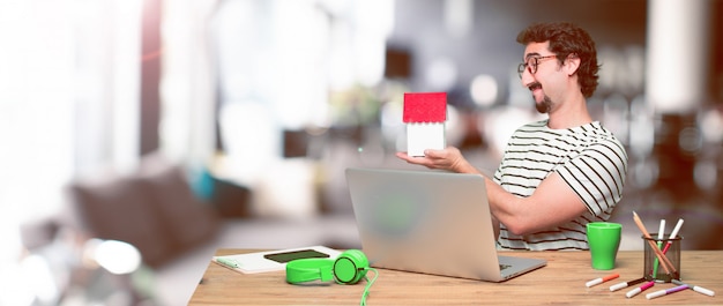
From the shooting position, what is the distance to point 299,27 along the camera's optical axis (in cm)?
527

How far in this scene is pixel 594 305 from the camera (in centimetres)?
141

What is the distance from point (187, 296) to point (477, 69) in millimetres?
2412

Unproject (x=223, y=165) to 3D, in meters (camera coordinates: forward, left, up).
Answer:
(5.22, 0.89, -0.08)

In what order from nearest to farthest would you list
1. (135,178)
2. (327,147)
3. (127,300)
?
(127,300)
(135,178)
(327,147)

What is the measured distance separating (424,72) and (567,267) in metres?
3.62

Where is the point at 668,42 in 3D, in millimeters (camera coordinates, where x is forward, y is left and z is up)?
(5906, -2232, 807)

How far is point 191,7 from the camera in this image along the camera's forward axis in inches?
202

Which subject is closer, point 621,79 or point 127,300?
point 127,300

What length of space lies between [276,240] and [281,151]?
2.33 ft

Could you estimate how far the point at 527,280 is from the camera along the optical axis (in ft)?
5.26

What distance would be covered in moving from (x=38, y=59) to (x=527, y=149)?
309 centimetres

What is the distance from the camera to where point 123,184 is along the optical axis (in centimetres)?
427

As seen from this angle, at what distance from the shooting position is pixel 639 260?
1.82 m

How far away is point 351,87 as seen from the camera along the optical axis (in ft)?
17.1

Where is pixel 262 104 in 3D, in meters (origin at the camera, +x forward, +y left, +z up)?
(5.22, 0.64, 0.31)

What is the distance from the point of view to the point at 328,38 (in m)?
5.25

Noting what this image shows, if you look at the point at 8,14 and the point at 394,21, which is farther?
the point at 394,21

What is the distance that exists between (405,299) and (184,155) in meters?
3.87

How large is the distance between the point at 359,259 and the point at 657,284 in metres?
0.58

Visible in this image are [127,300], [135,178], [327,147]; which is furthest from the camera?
[327,147]

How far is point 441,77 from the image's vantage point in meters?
5.29
